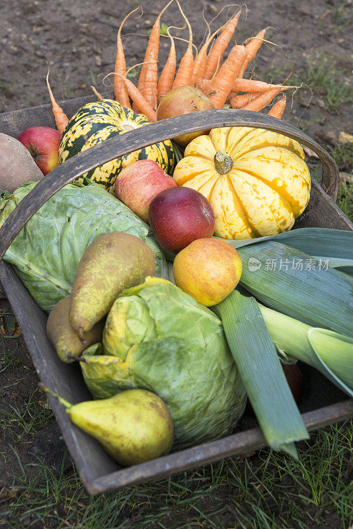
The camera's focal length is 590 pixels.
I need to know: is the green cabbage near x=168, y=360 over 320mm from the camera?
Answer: yes
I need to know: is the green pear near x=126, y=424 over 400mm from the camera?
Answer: yes
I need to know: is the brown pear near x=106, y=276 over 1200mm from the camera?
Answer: no
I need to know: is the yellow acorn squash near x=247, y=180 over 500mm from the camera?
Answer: yes
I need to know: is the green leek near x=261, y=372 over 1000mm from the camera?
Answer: no
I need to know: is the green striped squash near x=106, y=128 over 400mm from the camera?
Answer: yes
